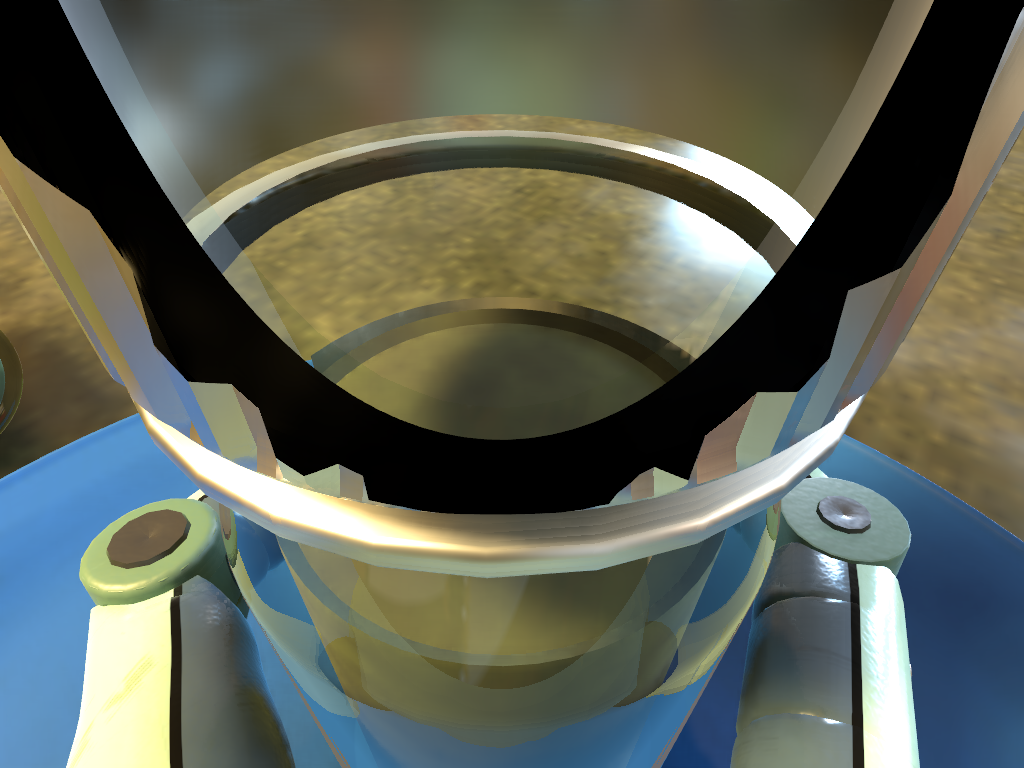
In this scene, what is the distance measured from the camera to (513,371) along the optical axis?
0.177ft

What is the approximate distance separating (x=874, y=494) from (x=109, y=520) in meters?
0.114

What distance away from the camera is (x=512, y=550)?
2.1 centimetres

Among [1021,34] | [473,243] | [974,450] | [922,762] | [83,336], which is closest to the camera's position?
[1021,34]

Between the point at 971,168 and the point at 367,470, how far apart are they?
20mm

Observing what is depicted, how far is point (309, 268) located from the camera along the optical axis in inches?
7.43

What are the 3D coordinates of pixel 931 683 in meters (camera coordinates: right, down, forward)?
(0.061, 0.043, 0.087)

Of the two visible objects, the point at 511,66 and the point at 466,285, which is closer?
the point at 511,66

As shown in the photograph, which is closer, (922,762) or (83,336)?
(922,762)

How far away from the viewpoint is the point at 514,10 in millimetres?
43

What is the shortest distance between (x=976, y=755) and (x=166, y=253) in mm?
110

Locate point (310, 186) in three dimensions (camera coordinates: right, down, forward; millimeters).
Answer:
(-15, -15, 46)

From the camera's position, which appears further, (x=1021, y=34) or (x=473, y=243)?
(x=473, y=243)

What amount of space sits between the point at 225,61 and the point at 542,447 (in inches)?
1.26

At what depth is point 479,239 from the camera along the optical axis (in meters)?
0.203

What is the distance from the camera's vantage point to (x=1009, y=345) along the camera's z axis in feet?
0.534

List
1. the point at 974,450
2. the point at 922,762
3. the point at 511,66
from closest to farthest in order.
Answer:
the point at 511,66
the point at 922,762
the point at 974,450

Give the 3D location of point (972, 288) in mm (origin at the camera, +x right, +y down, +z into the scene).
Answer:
(140, -29, 183)

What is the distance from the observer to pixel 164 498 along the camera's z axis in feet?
0.351

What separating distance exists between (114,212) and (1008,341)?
0.207 m

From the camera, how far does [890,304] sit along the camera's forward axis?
0.058 ft

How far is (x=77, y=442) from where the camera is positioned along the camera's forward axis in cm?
10.6

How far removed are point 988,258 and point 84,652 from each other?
0.257 meters
